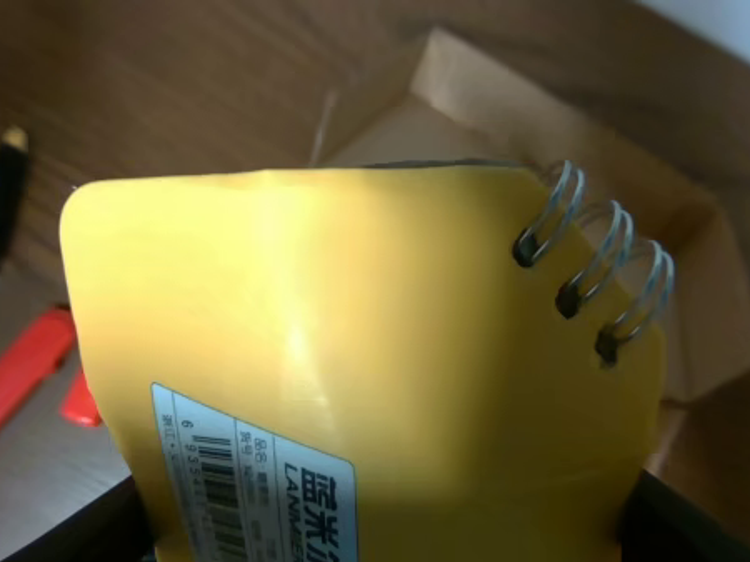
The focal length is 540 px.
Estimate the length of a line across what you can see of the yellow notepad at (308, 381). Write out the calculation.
True size ≈ 7.8 cm
Edge pixels: (89, 381), (662, 381)
Apparent size = 662 - 89 = 573 px
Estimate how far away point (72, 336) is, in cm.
30.0
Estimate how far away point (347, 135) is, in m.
0.331
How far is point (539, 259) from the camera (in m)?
0.066
